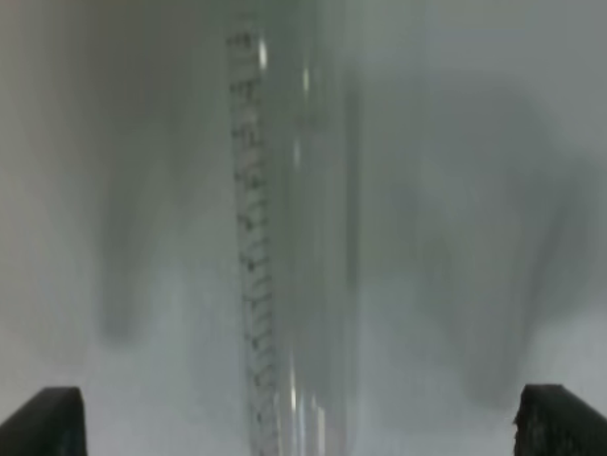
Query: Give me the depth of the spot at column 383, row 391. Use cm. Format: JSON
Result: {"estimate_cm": 14.8}
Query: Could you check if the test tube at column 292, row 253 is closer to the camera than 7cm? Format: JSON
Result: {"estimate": false}
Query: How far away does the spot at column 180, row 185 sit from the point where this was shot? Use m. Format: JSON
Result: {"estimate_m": 0.138}
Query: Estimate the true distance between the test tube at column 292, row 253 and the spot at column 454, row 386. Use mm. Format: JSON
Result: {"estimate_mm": 39}
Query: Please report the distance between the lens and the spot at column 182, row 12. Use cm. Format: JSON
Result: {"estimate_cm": 13.1}
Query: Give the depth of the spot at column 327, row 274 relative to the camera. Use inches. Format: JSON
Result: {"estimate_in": 5.6}
